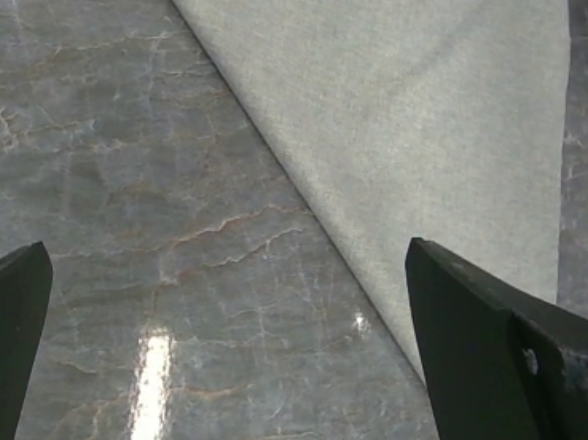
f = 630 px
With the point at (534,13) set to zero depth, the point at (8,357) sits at -400 mm.
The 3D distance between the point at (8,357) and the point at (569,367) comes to 99 mm.
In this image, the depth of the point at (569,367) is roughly 83 mm.
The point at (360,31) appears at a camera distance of 430 mm.
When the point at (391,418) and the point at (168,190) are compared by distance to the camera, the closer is the point at (168,190).
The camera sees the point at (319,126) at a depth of 406 mm.
